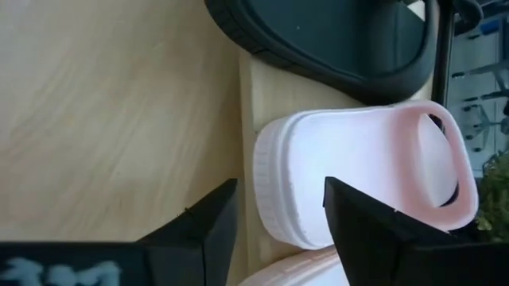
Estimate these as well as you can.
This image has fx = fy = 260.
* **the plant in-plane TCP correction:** Right 19.8 cm / down 8.5 cm
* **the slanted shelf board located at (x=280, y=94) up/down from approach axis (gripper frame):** Up 2.8 cm
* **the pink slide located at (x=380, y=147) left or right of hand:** Right
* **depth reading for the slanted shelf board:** 16.3 cm
